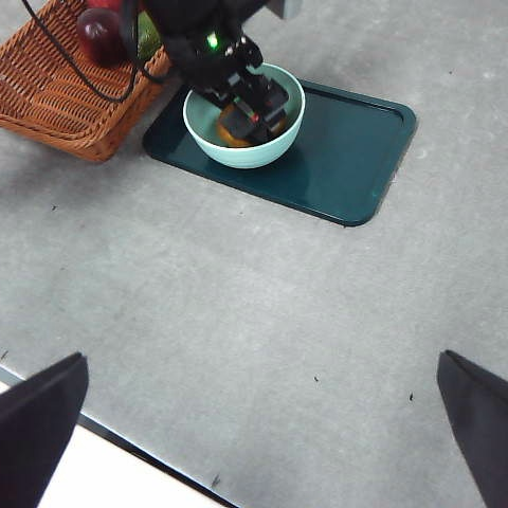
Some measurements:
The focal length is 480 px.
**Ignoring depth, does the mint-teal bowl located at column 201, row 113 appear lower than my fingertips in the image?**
no

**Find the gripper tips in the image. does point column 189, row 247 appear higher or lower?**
higher

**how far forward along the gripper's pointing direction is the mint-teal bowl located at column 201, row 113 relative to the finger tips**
397 mm

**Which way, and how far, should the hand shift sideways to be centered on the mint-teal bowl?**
62 mm left

